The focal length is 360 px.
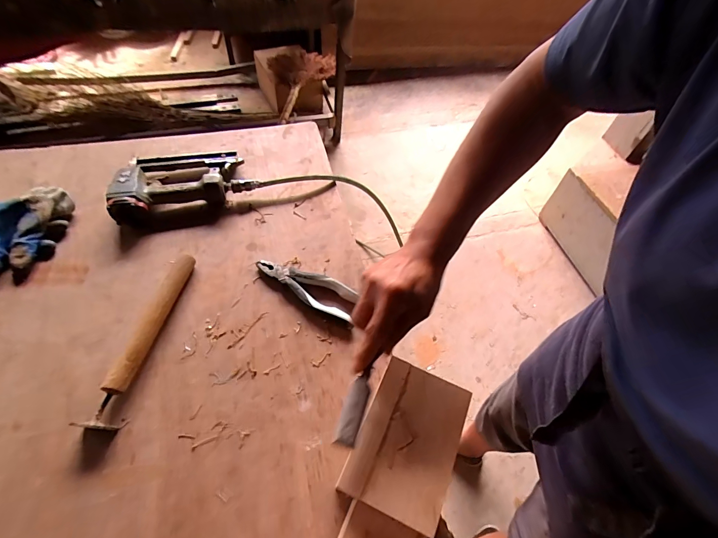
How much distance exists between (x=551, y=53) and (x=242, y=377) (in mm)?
554

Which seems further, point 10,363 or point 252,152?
point 252,152

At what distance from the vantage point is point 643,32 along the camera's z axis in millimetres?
248

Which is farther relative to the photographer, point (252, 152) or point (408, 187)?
point (408, 187)

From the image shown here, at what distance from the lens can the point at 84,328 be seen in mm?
559

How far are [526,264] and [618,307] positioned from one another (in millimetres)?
1578

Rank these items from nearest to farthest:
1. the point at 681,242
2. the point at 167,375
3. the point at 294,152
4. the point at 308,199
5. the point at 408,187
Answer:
1. the point at 681,242
2. the point at 167,375
3. the point at 308,199
4. the point at 294,152
5. the point at 408,187

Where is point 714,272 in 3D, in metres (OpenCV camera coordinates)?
(0.204, 0.002, 0.200)

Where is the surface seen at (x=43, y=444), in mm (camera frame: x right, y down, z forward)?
(-407, 226, 472)

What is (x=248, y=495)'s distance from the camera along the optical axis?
0.447m

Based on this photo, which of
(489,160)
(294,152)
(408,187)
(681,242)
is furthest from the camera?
(408,187)

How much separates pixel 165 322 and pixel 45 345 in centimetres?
16.9

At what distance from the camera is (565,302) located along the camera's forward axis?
1.640 m

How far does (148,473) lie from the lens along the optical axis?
45.4 cm

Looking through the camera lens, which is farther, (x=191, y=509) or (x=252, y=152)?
(x=252, y=152)

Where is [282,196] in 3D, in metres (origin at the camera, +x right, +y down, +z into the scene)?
(-0.159, -0.152, 0.740)

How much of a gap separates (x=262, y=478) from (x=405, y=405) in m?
0.211

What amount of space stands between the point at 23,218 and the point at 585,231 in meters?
1.946

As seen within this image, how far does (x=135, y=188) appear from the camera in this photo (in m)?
0.656

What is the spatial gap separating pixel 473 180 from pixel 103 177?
2.404 ft

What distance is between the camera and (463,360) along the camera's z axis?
1436 millimetres

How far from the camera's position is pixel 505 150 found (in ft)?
1.274

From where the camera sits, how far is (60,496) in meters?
0.440
